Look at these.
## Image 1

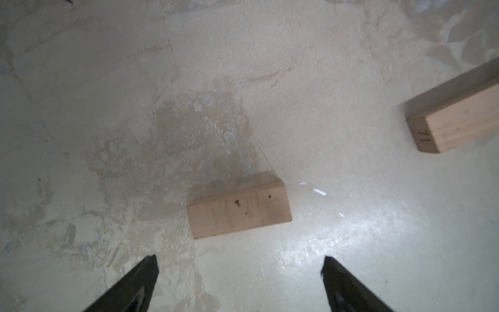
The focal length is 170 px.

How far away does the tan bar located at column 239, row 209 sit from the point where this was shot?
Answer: I'd say 0.127 metres.
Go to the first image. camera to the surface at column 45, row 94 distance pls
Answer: Its depth is about 0.154 metres.
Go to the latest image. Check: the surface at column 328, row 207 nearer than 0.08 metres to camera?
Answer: no
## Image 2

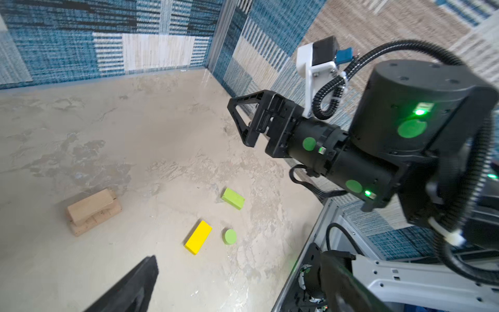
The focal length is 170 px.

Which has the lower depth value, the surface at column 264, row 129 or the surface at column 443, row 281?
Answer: The surface at column 264, row 129 is closer.
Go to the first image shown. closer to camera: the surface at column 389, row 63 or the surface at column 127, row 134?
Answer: The surface at column 389, row 63 is nearer the lens.
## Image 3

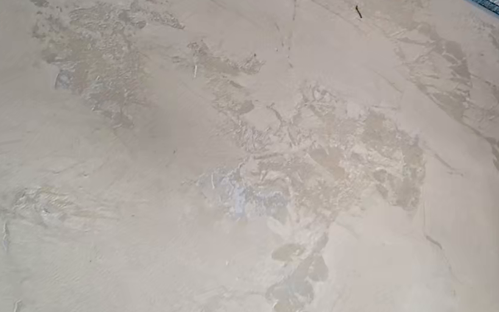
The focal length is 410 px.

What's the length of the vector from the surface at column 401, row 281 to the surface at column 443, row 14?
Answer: The distance is about 0.317 metres.
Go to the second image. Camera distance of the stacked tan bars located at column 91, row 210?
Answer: It's about 0.306 metres away.
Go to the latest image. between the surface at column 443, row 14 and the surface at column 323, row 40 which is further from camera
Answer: That would be the surface at column 443, row 14.
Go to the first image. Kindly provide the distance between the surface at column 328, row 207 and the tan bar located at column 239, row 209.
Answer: 0.068 metres
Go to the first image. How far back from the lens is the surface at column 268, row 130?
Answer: Maybe 0.134 metres.
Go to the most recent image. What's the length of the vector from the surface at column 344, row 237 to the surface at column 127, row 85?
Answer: My estimate is 0.220 metres.
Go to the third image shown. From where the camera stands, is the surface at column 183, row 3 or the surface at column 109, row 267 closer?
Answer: That's the surface at column 109, row 267.
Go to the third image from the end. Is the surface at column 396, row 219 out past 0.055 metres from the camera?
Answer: yes
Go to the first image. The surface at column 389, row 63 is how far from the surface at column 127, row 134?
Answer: Close to 0.206 metres.
